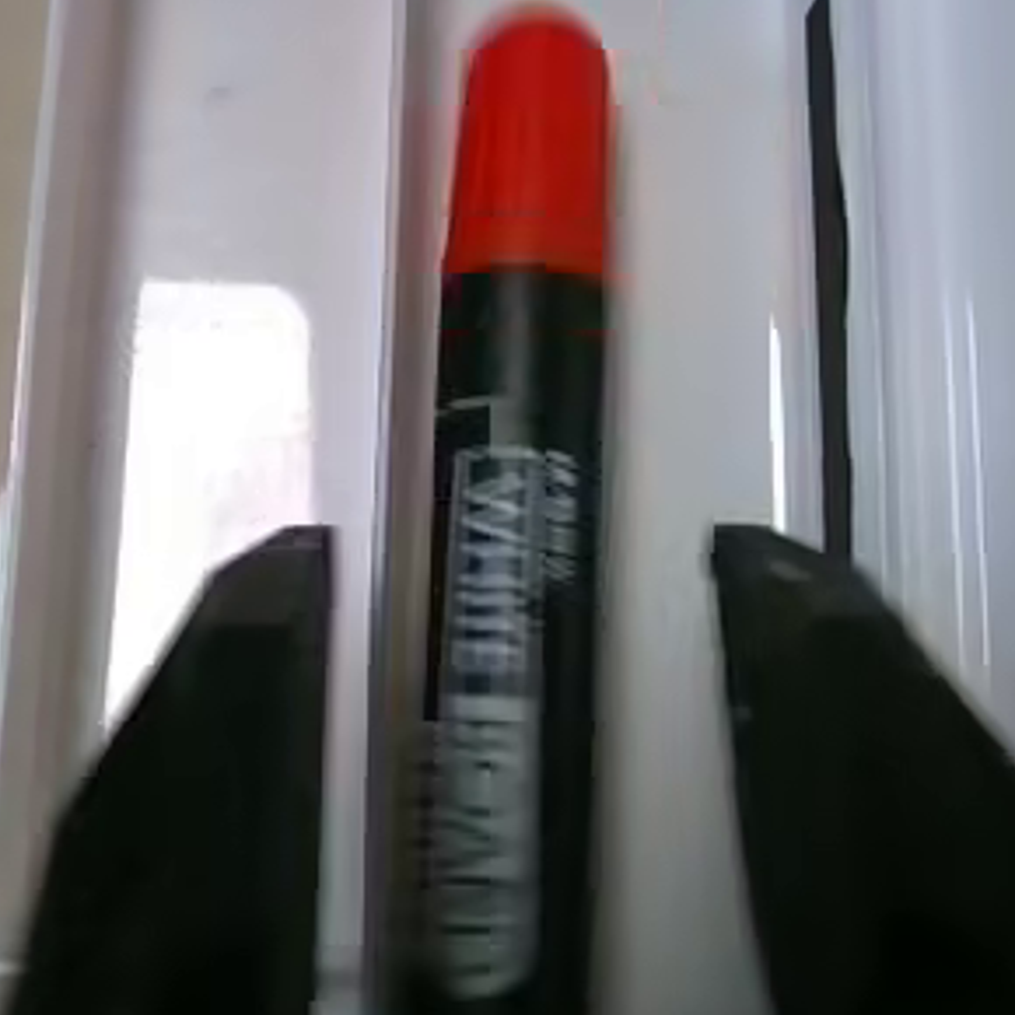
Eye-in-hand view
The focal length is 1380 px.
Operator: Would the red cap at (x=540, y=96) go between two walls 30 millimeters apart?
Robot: yes
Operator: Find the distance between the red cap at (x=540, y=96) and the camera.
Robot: It's roughly 5.6 inches from the lens.
